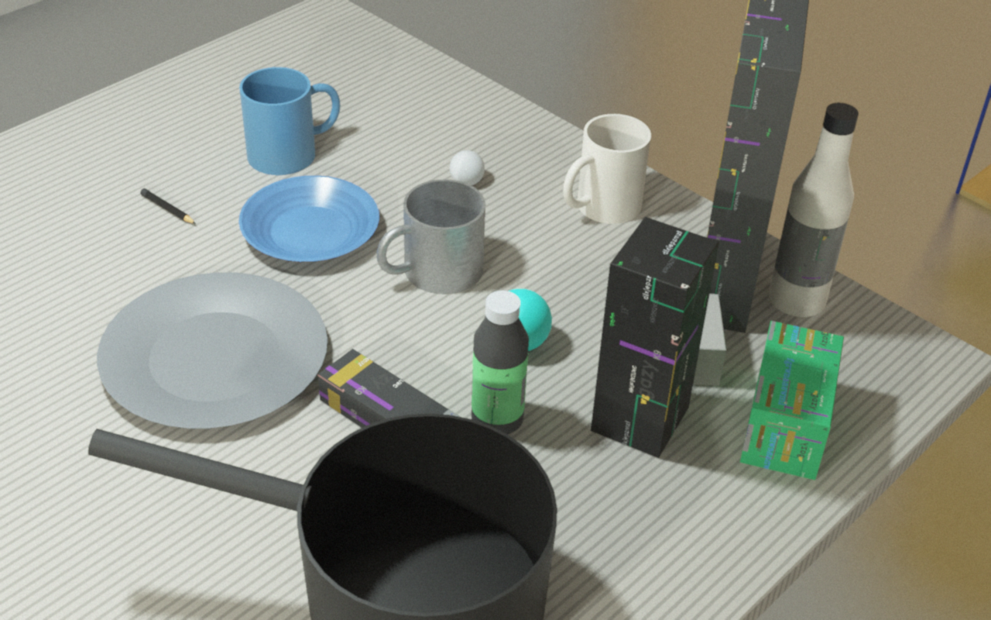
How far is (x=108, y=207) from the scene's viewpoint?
4.891ft

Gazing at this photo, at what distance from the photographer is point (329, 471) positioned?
42.95 inches

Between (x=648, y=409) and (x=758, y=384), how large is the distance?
0.10 metres

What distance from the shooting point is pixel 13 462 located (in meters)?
1.21

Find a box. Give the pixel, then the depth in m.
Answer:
[652, 334], 1.152 m

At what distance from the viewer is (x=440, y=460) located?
1147 millimetres

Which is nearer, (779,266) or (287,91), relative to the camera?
(779,266)

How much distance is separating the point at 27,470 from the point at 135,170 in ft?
1.48

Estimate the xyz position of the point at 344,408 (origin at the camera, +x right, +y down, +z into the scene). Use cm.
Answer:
(-14.0, 9.2, 125.8)

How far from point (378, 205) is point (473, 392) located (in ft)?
1.14

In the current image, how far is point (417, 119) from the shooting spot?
1.64 metres

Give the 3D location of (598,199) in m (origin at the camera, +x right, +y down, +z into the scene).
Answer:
(0.113, -0.121, 1.481)

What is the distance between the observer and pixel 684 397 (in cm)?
125.0

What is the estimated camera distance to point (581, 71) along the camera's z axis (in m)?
3.43

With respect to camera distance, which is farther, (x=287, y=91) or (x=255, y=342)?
(x=287, y=91)

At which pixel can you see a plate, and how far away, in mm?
[211, 349], 1322 mm

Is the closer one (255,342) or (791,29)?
(791,29)

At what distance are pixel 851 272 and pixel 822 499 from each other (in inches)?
68.45

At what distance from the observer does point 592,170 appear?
4.800 feet
